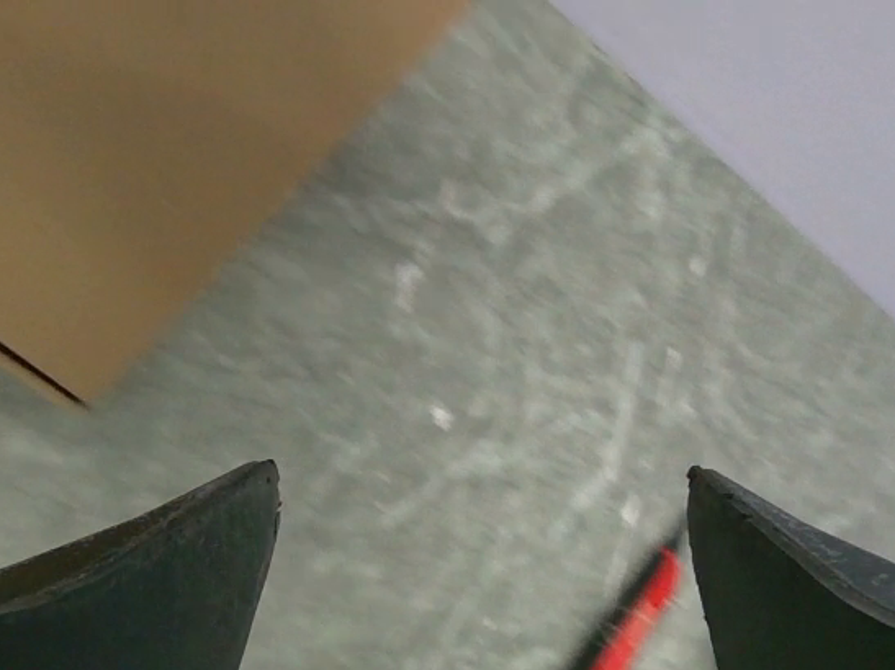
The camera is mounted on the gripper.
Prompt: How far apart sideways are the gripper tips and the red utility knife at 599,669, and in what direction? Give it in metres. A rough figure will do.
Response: right 0.07

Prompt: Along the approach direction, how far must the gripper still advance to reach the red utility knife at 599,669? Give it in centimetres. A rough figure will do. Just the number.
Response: 8

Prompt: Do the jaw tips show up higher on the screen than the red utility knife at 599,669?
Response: yes

